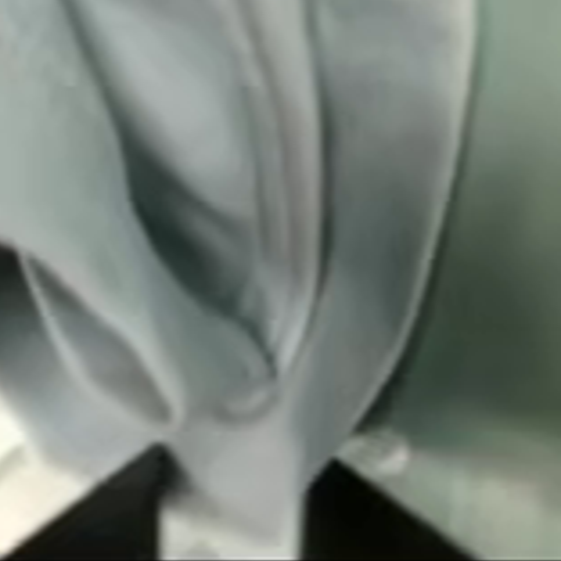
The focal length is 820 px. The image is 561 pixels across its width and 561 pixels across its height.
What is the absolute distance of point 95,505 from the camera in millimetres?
150

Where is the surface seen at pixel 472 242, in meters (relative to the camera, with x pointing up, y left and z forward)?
(0.005, -0.027, 0.117)

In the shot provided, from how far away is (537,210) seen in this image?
11.5cm

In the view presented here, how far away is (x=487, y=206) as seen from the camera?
114 millimetres

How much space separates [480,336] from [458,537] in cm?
6.2

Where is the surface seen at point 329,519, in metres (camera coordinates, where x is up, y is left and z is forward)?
(-0.046, -0.009, 0.158)

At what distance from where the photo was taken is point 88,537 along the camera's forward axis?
0.444 ft

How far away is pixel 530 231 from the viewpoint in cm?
11.7

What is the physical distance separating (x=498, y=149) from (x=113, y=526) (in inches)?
3.50

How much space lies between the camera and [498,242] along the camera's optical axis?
11.8 centimetres

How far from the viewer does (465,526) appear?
0.17 metres

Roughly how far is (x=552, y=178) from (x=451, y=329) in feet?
0.09

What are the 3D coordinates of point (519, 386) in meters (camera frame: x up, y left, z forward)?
(-0.017, -0.038, 0.132)

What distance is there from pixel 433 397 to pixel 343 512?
1.23 inches

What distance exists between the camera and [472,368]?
133 mm

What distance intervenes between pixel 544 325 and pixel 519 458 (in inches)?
1.33

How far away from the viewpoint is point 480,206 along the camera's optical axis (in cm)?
11.3
